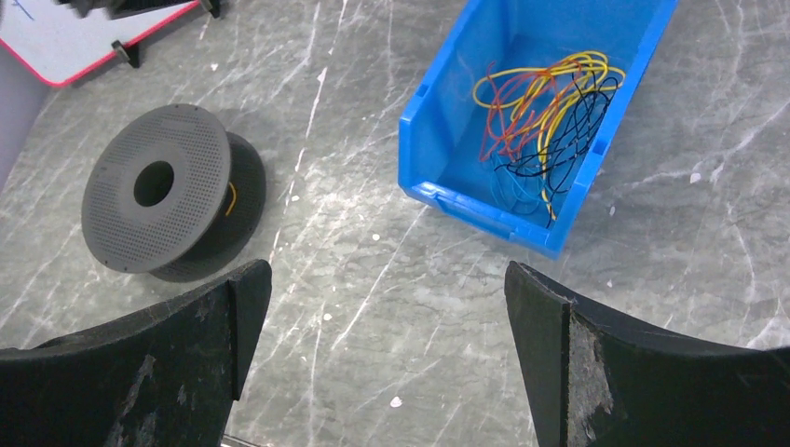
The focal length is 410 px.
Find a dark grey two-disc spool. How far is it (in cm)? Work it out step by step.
Pixel: (156, 193)
Opposite edges: (117, 270), (226, 132)
Size in pixels = √((226 − 117)² + (270 − 132)²) = 176 px
Real size ≈ 18.4 cm
Depth = focal length × real size / size in pixels = 410 × 18.4 / 176 = 42.9 cm
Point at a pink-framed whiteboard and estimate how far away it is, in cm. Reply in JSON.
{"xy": [65, 28], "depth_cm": 57.4}
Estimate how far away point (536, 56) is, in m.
0.432
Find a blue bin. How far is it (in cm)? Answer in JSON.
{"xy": [440, 140], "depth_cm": 38.5}
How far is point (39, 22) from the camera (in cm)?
56.5
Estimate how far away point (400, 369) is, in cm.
37.7
